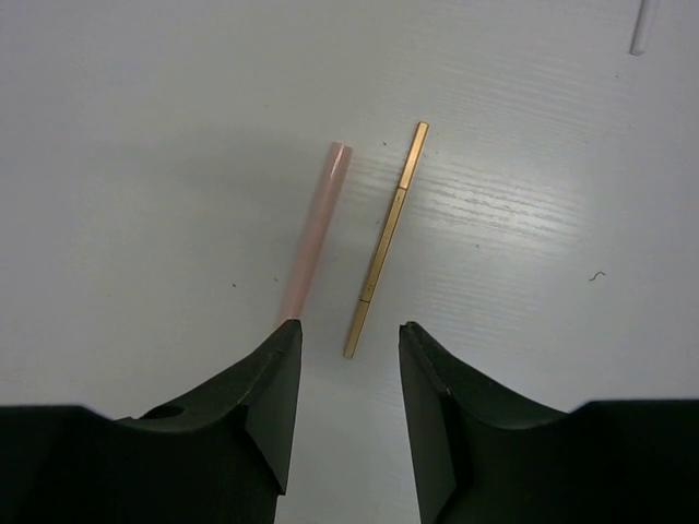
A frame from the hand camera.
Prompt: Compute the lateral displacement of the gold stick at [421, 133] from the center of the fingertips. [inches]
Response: right by 1.6 in

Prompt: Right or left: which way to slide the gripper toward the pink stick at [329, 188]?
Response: left

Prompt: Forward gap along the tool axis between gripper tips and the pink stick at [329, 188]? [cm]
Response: 13.0 cm

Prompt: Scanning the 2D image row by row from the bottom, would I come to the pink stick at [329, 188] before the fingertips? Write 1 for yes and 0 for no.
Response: 0

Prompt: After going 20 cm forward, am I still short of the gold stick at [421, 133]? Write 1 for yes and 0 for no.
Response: 0

